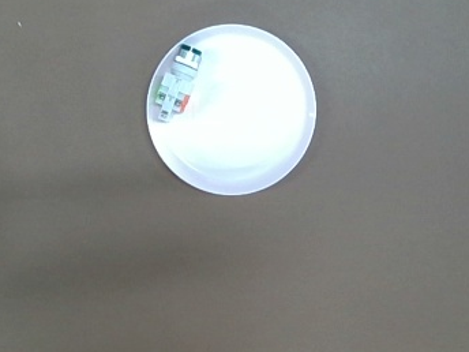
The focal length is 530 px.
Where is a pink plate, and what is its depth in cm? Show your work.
Position in the image: (256, 145)
Edge pixels: (230, 23), (230, 195)
Size in the image = 195 - 23 = 172 px
Physical size: about 18.9 cm
Distance from the camera = focal length * physical size / size in the image = 530 * 18.9 / 172 = 58.2 cm
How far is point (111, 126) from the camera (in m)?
0.596
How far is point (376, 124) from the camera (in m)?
0.596
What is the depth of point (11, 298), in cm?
62.6
